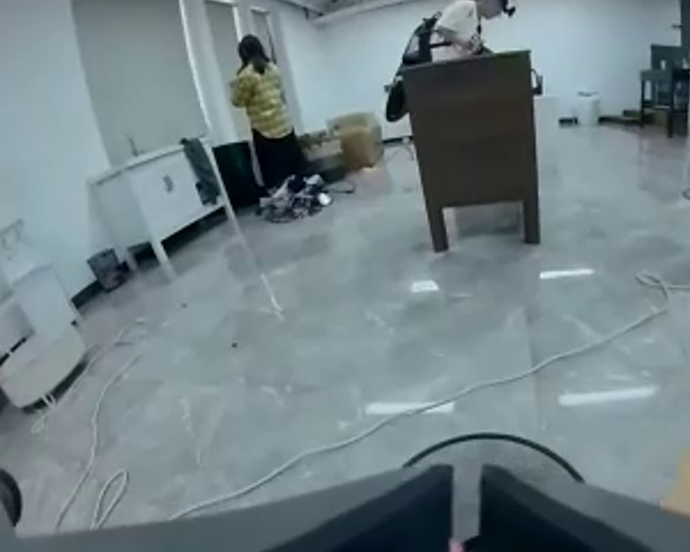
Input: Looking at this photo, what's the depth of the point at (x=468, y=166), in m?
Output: 1.235
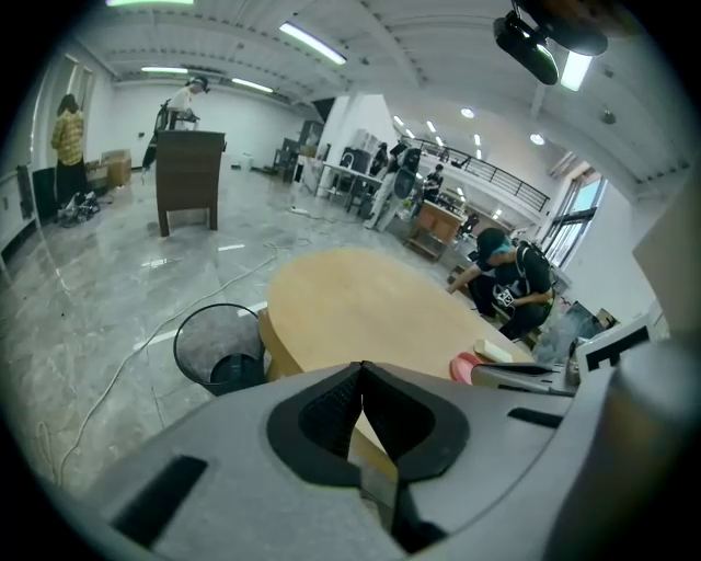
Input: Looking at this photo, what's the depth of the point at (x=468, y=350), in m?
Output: 0.315
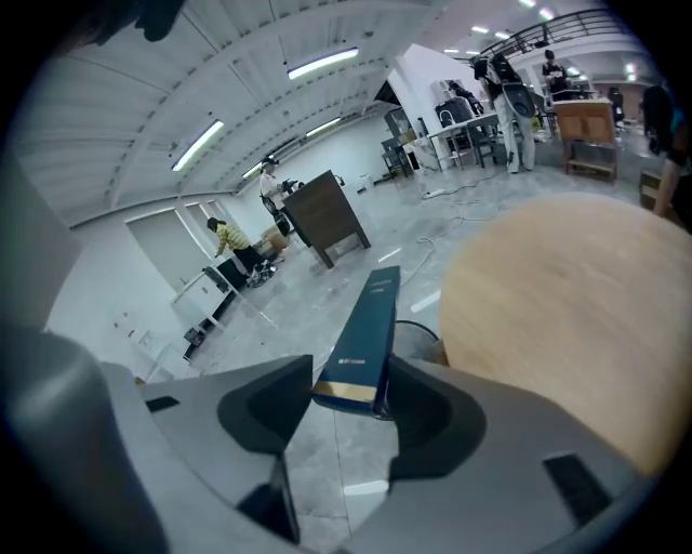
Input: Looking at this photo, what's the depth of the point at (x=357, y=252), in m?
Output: 1.544
